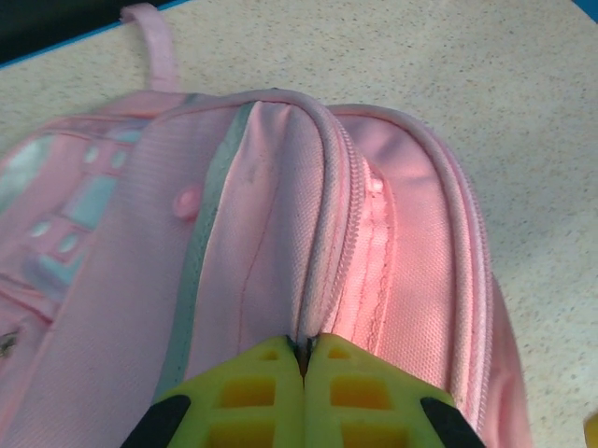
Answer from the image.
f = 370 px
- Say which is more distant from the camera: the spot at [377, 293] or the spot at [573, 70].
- the spot at [573, 70]
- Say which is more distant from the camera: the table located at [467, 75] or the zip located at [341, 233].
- the table
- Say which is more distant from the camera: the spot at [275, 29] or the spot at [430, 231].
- the spot at [275, 29]
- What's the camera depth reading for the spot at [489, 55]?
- 431 mm
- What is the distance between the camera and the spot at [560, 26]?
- 455 mm
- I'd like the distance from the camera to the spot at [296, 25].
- 428 mm
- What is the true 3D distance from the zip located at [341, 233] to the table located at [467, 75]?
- 410 mm
